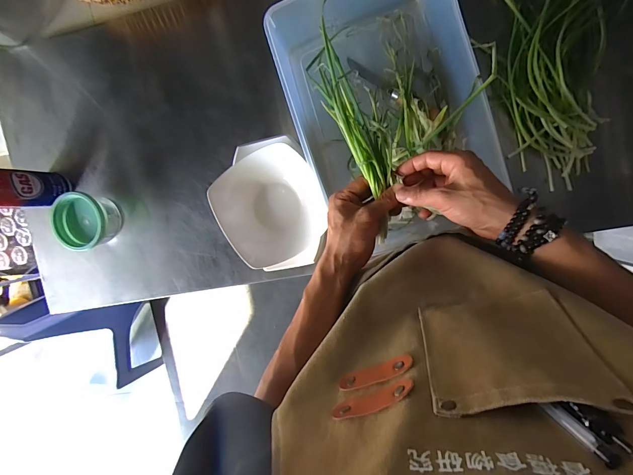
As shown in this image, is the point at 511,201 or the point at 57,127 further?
the point at 57,127

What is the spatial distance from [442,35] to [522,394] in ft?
1.584

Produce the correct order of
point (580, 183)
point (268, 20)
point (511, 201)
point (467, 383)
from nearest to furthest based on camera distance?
1. point (467, 383)
2. point (511, 201)
3. point (268, 20)
4. point (580, 183)

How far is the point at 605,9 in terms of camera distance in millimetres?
464

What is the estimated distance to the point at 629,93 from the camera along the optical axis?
919mm

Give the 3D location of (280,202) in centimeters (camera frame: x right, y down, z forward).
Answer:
(-6.1, -5.8, 55.2)

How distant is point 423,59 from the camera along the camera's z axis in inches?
20.61

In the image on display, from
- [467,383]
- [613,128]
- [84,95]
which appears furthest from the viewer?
[613,128]

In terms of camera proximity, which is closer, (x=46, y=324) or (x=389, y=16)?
(x=389, y=16)

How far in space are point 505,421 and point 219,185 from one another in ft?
1.514

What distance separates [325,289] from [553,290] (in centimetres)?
22.2

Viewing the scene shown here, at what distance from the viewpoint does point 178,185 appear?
0.602 metres

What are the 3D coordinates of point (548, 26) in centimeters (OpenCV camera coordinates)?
(33.8, -30.8, 48.2)

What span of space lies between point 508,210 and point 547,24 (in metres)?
0.357

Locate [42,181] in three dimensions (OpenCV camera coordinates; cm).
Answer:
(-48.5, -9.8, 58.4)

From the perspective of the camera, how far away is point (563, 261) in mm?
307

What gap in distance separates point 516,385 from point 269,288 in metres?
1.319

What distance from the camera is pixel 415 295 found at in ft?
1.066

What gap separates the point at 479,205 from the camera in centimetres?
33.3

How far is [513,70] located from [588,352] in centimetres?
43.8

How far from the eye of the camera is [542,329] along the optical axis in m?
0.247

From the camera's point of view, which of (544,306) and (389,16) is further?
(389,16)

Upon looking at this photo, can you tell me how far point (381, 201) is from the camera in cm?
40.0
